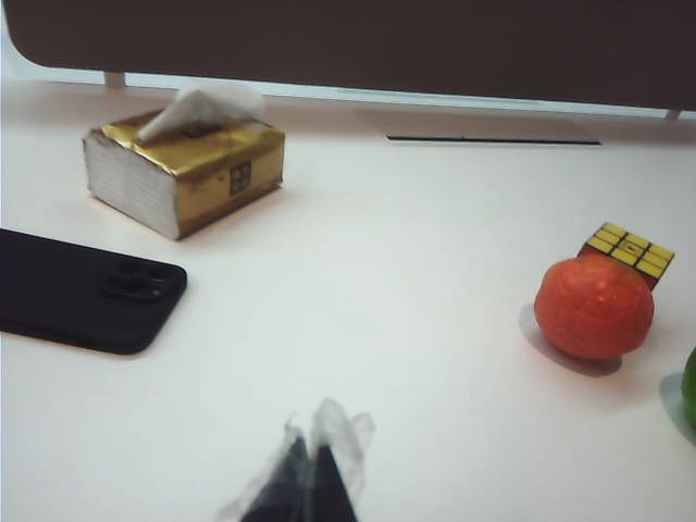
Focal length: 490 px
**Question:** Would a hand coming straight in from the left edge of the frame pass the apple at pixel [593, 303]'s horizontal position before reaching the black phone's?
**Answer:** No.

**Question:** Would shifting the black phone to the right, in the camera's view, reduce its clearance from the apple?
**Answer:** Yes.

